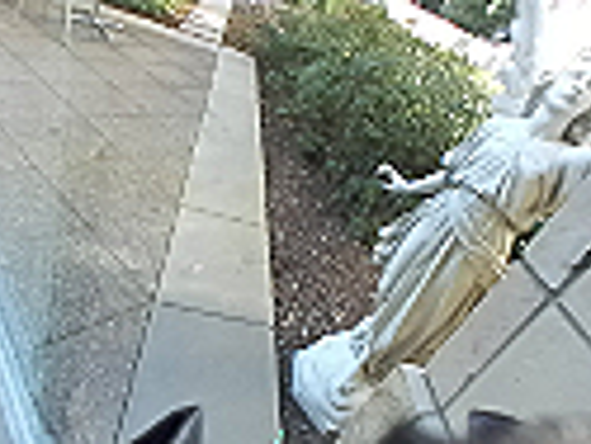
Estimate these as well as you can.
Prompt: Give the depth of the statue seen at (465, 224) relative to the camera.
a: 986 mm b: 530 mm
Response: a

Prompt: What's the z-distance of point (503, 422) from the camera?
a: 802 mm b: 357 mm c: 535 mm d: 1202 mm
Response: b

Prompt: Estimate the distance that separates point (546, 21) and the statue seen at (465, 224).
a: 501 mm b: 265 mm
Response: a

Prompt: what's the gap in depth from point (546, 21) to point (276, 243)
a: 999 mm b: 1398 mm
Response: a

Prompt: Give me the range from the camera to point (333, 328).
a: 1677 mm b: 964 mm
Response: a

Prompt: Say the depth of point (333, 200).
a: 2498 mm b: 4655 mm c: 8676 mm d: 16169 mm
Response: a

